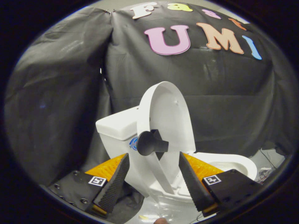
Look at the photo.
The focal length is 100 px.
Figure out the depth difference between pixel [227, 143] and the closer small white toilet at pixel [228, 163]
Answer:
29.3 centimeters
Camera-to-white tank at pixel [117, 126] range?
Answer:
20.9 centimeters
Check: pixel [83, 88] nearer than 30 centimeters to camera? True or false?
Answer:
false
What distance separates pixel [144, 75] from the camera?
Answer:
60.5 centimeters
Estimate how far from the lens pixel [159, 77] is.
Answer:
59.9 centimeters
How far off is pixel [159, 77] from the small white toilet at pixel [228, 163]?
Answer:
66.0 centimeters
